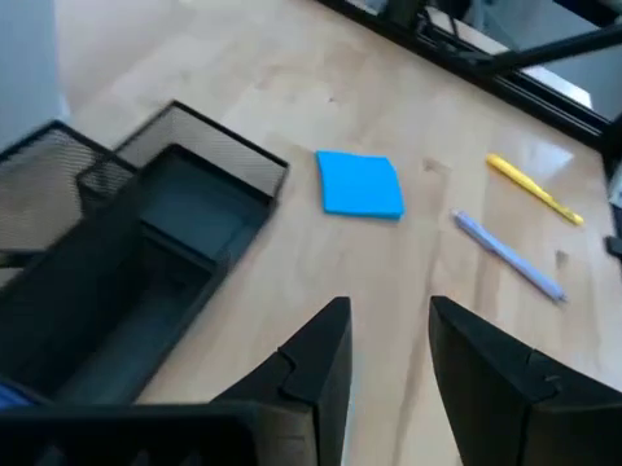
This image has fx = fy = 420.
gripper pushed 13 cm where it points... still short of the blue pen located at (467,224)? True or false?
true

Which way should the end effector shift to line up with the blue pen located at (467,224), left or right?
right

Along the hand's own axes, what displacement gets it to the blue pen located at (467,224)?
right 10.9 cm, then down 7.8 cm, then forward 30.8 cm

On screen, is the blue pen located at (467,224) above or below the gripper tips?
above

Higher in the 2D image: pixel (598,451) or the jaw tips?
the jaw tips

